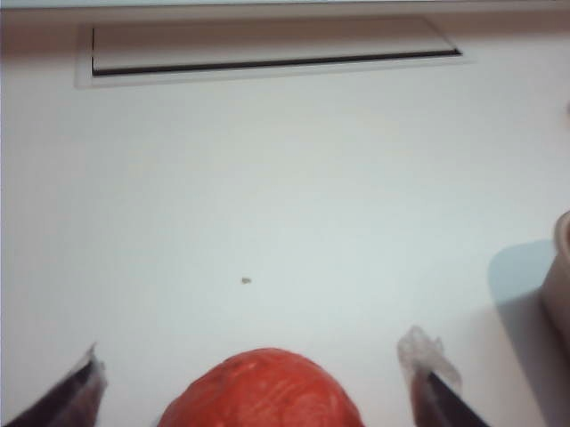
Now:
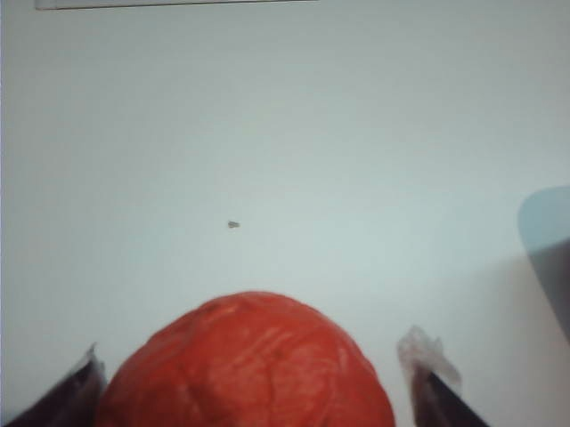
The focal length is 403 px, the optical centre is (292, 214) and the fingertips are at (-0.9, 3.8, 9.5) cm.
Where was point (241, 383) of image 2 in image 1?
[261, 423]
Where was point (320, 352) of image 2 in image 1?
[316, 399]
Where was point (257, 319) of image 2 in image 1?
[271, 374]
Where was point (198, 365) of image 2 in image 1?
[230, 409]
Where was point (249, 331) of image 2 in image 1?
[265, 383]
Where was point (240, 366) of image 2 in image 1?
[260, 410]
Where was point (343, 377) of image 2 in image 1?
[333, 418]
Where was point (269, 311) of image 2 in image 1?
[279, 367]
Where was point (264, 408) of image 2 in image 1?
out of view
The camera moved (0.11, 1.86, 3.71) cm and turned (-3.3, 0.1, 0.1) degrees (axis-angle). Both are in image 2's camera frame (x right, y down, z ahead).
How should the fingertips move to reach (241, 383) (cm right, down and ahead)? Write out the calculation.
Match in image 1: (261, 423)
Lens distortion: small
Corrected for the turn = (261, 423) rotated by (3.3, -0.1, -0.1) degrees = (261, 394)
Disparity in x = 261 - 241 = 20 px
Pixels from centre = 261 - 292 = -31 px
Depth = (focal length * move right - pixels from centre * move ahead) / disparity = (403 * 0.11 - (-31) * 3.71) / 20 = (44.33 - (-115.01)) / 20 = 159.34 / 20 = 8.0 cm
Right of the camera = (x - centre x) * depth / focal length = (241 - 292) * 8.0 / 403 = -1.0 cm
Down from the camera = (y - centre y) * depth / focal length = (383 - 214) * 8.0 / 403 = 3.4 cm
From the fingertips = (right, down, depth) - fingertips = (-1.0, 3.4, 8.0) - (-0.9, 3.8, 9.5) = (-0.1, -0.4, -1.5) cm
Is that point where the fingertips would close? maybe
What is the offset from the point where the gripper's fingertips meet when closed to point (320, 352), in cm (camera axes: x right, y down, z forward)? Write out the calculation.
Match in image 1: (316, 399)
Lens distortion: small
Corrected for the turn = (316, 399) rotated by (3.3, -0.1, -0.1) degrees = (315, 372)
Disparity in y = 372 - 352 = 20 px
Pixels from centre = 372 - 214 = 158 px
Depth = (focal length * move down - pixels from centre * move ahead) / disparity = (403 * 1.86 - 158 * 3.71) / 20 = (749.58 - 586.18) / 20 = 163.4 / 20 = 8.2 cm
Right of the camera = (x - centre x) * depth / focal length = (320 - 292) * 8.2 / 403 = 0.6 cm
Down from the camera = (y - centre y) * depth / focal length = (352 - 214) * 8.2 / 403 = 2.8 cm
From the fingertips = (right, down, depth) - fingertips = (0.6, 2.8, 8.2) - (-0.9, 3.8, 9.5) = (1.5, -1.0, -1.3) cm
Is that point where the fingertips would close? maybe
